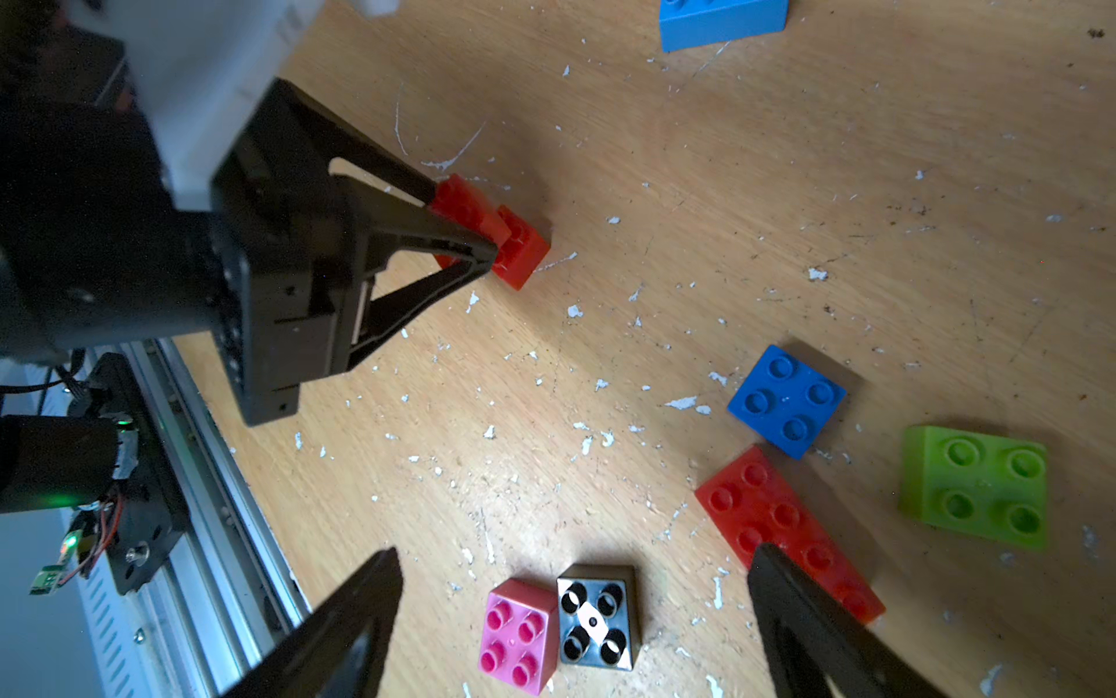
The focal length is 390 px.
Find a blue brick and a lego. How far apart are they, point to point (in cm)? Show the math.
Blue brick: at (788, 398), depth ≈ 15.4 cm
Lego: at (521, 623), depth ≈ 17.0 cm
Offset across the image ≈ 14.2 cm
Depth offset = 17.0 - 15.4 = 1.6 cm
Straight-line distance = sqrt(offset across the image^2 + depth offset^2) = sqrt(14.2^2 + 1.6^2) = 14.3 cm
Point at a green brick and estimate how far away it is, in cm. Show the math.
Pixel: (974, 478)
Opposite edges: (967, 533), (983, 435)
Apparent size = sqrt((983 - 967)^2 + (533 - 435)^2) = 99 px
Actual size ≈ 3.1 cm
Depth = focal length * actual size / apparent size = 390 * 3.1 / 99 = 12.2 cm
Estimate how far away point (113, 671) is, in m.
0.276
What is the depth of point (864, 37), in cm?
19.1
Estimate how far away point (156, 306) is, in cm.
10.1
